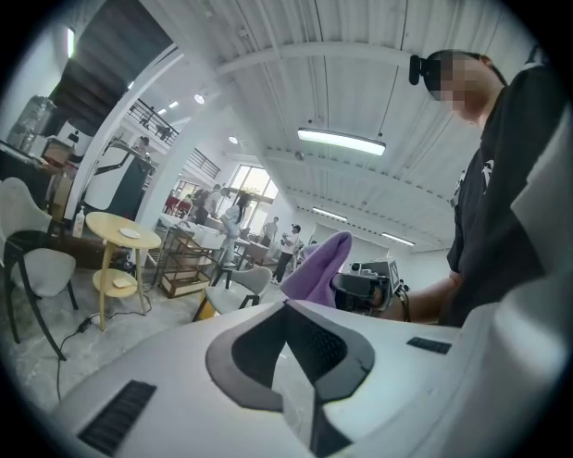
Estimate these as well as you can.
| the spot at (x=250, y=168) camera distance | 425.4 cm |
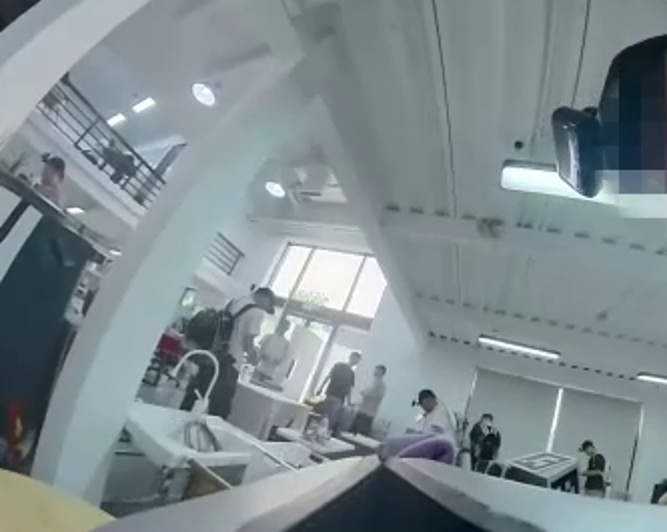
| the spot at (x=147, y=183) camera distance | 471.9 cm |
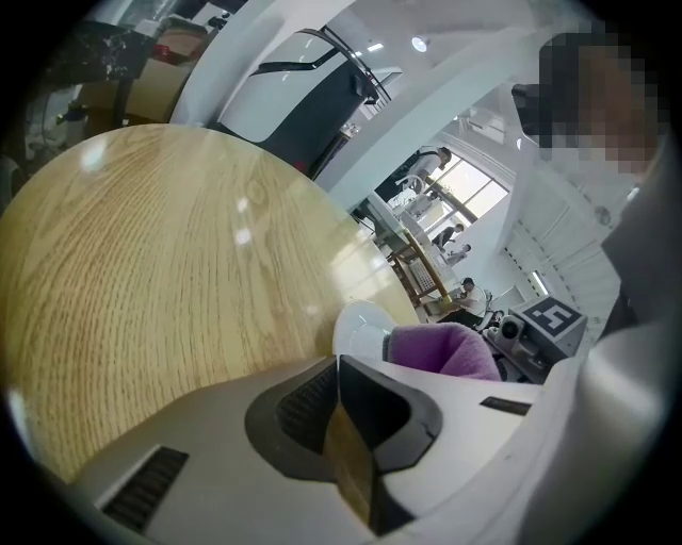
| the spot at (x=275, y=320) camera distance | 10.0 cm |
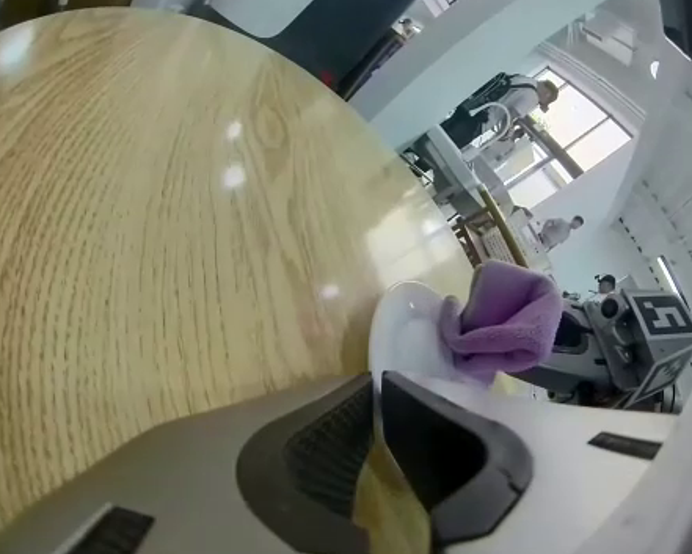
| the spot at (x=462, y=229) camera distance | 68.5 cm |
